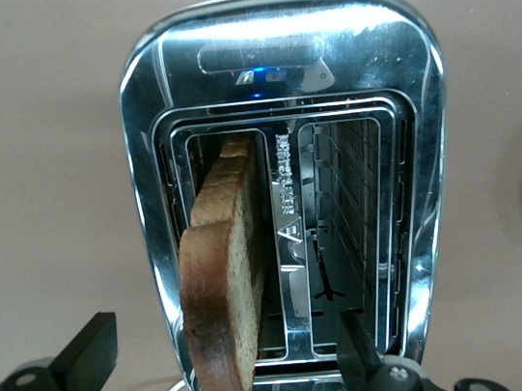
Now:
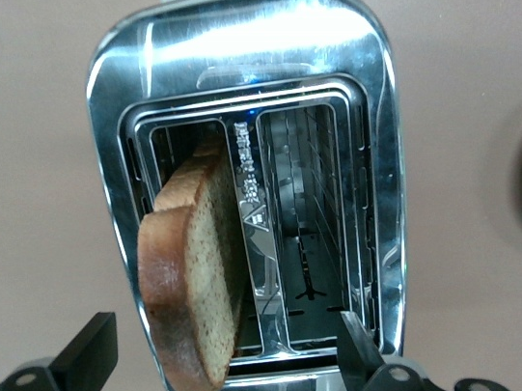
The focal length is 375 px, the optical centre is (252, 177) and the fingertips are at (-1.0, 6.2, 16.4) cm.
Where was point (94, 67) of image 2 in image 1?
[129, 68]
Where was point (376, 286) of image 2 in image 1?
[404, 297]
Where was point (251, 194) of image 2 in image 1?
[287, 206]
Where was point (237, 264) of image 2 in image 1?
[258, 262]
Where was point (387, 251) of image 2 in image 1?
[418, 265]
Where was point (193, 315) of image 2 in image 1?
[232, 332]
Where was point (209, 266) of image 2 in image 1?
[241, 276]
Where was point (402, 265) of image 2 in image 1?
[432, 278]
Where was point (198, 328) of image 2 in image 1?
[235, 344]
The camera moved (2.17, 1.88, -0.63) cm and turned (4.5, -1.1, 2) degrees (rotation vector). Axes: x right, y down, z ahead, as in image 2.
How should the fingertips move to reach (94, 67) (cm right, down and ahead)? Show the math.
Same point in image 1: (129, 68)
Lens distortion: small
With the camera's turn undone = (129, 68) rotated by (-4.5, 1.1, -2) degrees = (136, 104)
Parallax in x = 136 - 94 = 42 px
Pixels from centre = 136 - 252 = -116 px
Depth = (focal length · move right - pixels from centre · move ahead) / parallax = (375 · 2.17 - (-116) · (-0.63)) / 42 = (813.75 - 73.08) / 42 = 740.67 / 42 = 17.6 cm
Right of the camera = (x - centre x) · depth / focal length = (94 - 252) · 17.6 / 375 = -7.4 cm
Down from the camera = (y - centre y) · depth / focal length = (67 - 177) · 17.6 / 375 = -5.2 cm
Offset = (right, down, depth) - fingertips = (-7.4, -5.2, 17.6) - (-1.0, 6.2, 16.4) = (-6.4, -11.4, 1.2) cm
Between the fingers? no
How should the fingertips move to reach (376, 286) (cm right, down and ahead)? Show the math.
Same point in image 1: (404, 297)
Lens distortion: small
With the camera's turn undone = (404, 297) rotated by (-4.5, 1.1, -2) degrees = (422, 326)
Parallax in x = 422 - 376 = 46 px
Pixels from centre = 422 - 252 = 170 px
Depth = (focal length · move right - pixels from centre · move ahead) / parallax = (375 · 2.17 - 170 · (-0.63)) / 46 = (813.75 - (-107.1)) / 46 = 920.85 / 46 = 20.0 cm
Right of the camera = (x - centre x) · depth / focal length = (376 - 252) · 20.0 / 375 = 6.6 cm
Down from the camera = (y - centre y) · depth / focal length = (286 - 177) · 20.0 / 375 = 5.8 cm
Offset = (right, down, depth) - fingertips = (6.6, 5.8, 20.0) - (-1.0, 6.2, 16.4) = (7.6, -0.4, 3.6) cm
Between the fingers? no
